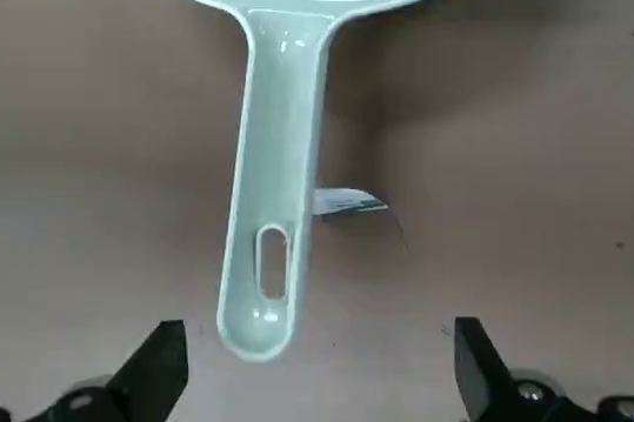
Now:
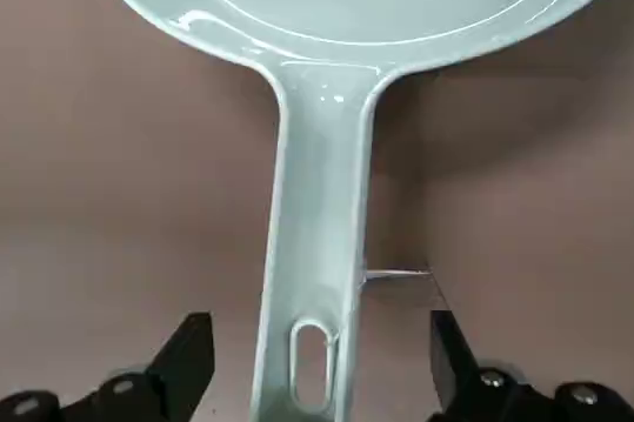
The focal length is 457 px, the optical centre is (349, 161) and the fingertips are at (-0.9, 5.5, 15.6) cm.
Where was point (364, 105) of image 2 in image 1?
[317, 42]
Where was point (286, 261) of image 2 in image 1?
[252, 180]
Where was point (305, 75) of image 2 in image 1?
[271, 21]
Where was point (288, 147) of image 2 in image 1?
[254, 81]
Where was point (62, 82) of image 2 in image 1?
[61, 29]
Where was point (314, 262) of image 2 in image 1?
[276, 183]
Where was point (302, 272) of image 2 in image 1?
[267, 191]
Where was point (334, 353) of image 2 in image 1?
[291, 250]
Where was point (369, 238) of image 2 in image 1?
[330, 168]
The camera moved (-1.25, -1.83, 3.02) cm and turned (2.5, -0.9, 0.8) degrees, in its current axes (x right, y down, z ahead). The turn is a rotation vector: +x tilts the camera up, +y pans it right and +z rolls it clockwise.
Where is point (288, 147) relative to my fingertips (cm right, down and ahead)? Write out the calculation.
In image 1: (254, 81)
Lens distortion: small
With the camera's turn undone = (254, 81) rotated by (-2.5, 0.9, -0.8) degrees = (261, 103)
Shift in y = 103 − 147 = -44 px
Pixels from centre = 103 − 161 = -58 px
Depth = (focal length × move down − pixels from centre × move ahead) ÷ shift = (457 × (-1.83) − (-58) × 3.02) ÷ (-44) = (-836.31 − (-175.16)) ÷ (-44) = -661.15 ÷ (-44) = 15.0 cm
Right of the camera = (x − centre x) × depth ÷ focal length = (288 − 349) × 15.0 ÷ 457 = -2.0 cm
Down from the camera = (y − centre y) × depth ÷ focal length = (147 − 161) × 15.0 ÷ 457 = -0.5 cm
Offset = (right, down, depth) − fingertips = (-2.0, -0.5, 15.0) − (-0.9, 5.5, 15.6) = (-1.1, -6.0, -0.6) cm
Would closing now pinch that exact spot? no
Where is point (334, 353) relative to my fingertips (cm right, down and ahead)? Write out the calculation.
In image 1: (291, 250)
Lens distortion: small
With the camera's turn undone = (291, 250) rotated by (-2.5, 0.9, -0.8) degrees = (299, 271)
Shift in y = 271 − 353 = -82 px
Pixels from centre = 271 − 161 = 110 px
Depth = (focal length × move down − pixels from centre × move ahead) ÷ shift = (457 × (-1.83) − 110 × 3.02) ÷ (-82) = (-836.31 − 332.2) ÷ (-82) = -1168.51 ÷ (-82) = 14.3 cm
Right of the camera = (x − centre x) × depth ÷ focal length = (334 − 349) × 14.3 ÷ 457 = -0.5 cm
Down from the camera = (y − centre y) × depth ÷ focal length = (353 − 161) × 14.3 ÷ 457 = 6.0 cm
Offset = (right, down, depth) − fingertips = (-0.5, 6.0, 14.3) − (-0.9, 5.5, 15.6) = (0.4, 0.5, -1.3) cm
Would closing now pinch that exact spot? yes
